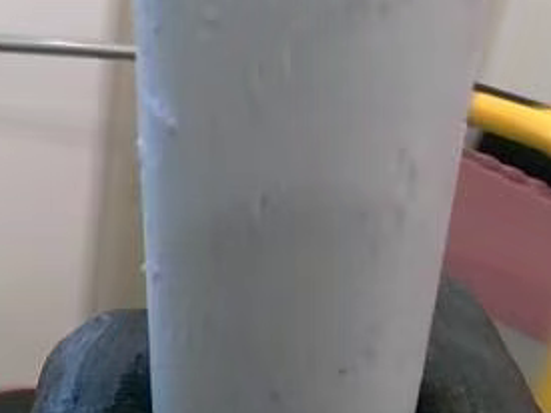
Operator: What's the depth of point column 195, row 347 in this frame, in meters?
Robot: 0.060
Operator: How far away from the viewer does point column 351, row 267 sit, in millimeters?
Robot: 58
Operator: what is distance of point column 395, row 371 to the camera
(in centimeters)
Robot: 6.3
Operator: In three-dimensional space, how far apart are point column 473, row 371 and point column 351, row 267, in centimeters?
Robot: 2.2
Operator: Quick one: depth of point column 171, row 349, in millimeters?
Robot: 61
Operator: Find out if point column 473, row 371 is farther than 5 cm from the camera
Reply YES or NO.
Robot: YES
